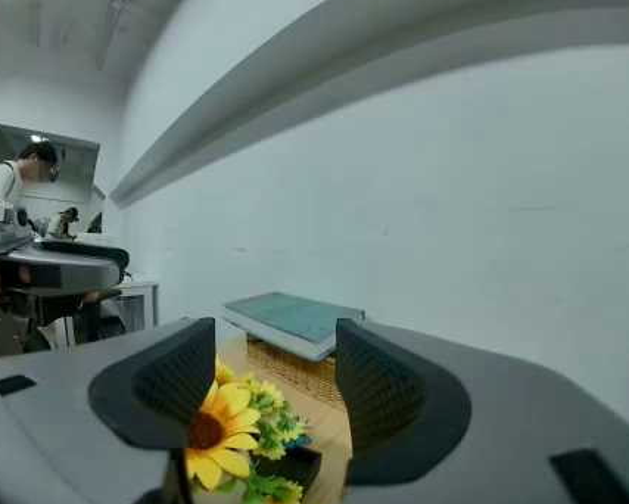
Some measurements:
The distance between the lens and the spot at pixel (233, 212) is 718 millimetres.
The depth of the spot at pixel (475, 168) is 346 millimetres.
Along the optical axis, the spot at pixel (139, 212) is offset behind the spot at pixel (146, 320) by 339 millimetres.
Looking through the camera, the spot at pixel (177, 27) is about 817 millimetres away.
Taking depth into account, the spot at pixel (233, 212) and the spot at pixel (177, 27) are 1462 millimetres apart.
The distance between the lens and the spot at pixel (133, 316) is 1585 millimetres.
